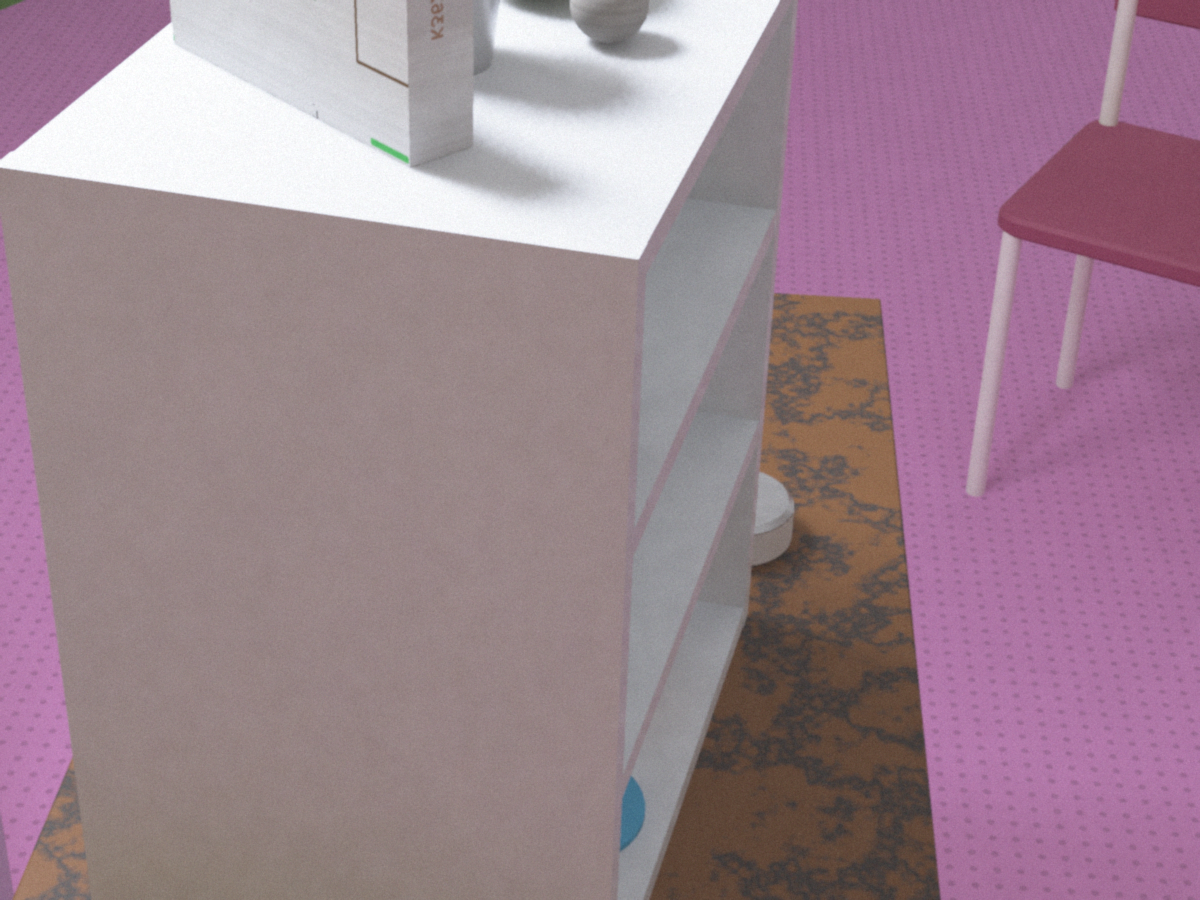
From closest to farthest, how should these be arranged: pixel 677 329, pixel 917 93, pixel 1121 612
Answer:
pixel 677 329 → pixel 1121 612 → pixel 917 93

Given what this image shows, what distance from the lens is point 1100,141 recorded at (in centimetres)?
316.1

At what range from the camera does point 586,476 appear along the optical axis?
3.058 feet

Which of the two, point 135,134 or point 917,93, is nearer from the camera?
point 135,134

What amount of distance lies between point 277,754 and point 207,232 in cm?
28.9

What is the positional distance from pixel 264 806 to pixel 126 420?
0.748 feet

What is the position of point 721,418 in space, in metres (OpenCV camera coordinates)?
(0.076, -0.020, 1.326)

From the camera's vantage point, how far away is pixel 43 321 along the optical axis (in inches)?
37.98

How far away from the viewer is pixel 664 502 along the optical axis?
4.081 feet

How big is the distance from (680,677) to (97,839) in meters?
0.38

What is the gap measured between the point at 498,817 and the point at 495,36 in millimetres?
383

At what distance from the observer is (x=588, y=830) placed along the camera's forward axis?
104.0cm

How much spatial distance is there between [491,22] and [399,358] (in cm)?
19.6

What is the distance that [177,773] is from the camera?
109.2 centimetres

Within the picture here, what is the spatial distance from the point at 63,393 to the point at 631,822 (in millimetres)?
427

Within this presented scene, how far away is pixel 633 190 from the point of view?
92.7cm

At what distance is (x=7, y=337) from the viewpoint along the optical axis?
349.7cm

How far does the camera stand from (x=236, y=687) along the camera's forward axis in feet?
3.45

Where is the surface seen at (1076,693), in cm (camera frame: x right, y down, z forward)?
(62.3, 31.8, 278.3)

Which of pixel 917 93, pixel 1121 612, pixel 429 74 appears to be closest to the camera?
pixel 429 74

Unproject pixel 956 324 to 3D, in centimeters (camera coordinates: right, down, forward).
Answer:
(60.8, -21.4, 363.0)

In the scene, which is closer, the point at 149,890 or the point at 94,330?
the point at 94,330
